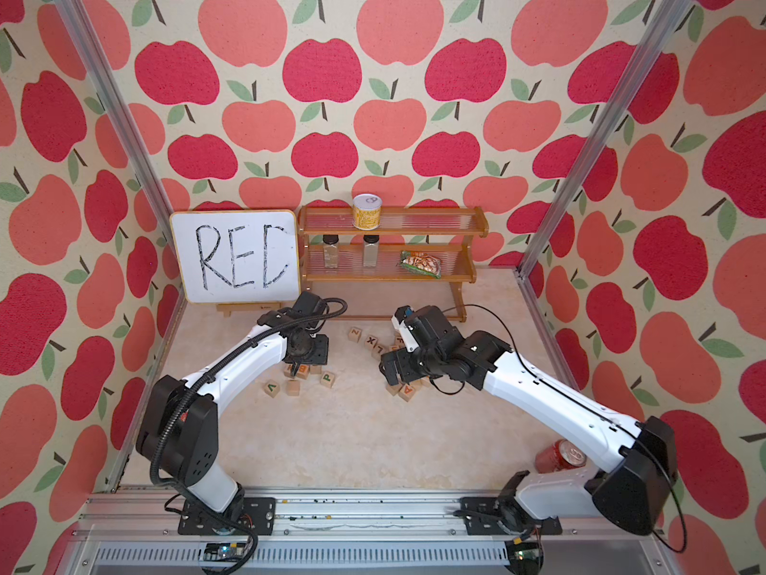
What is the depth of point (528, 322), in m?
1.094
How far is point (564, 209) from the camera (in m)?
1.043
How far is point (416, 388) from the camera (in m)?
0.928
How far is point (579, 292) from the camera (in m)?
0.993
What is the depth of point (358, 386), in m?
0.950
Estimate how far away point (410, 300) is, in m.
1.149
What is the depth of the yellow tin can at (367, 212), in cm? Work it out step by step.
Edges: (367, 192), (367, 231)
Actual span ≈ 9.9 cm
Apparent span = 231 - 192 = 39 px
Focal length ≈ 350 px
Distance from the camera = focal length × actual span / apparent span = 350 × 9.9 / 39 = 88.8 cm
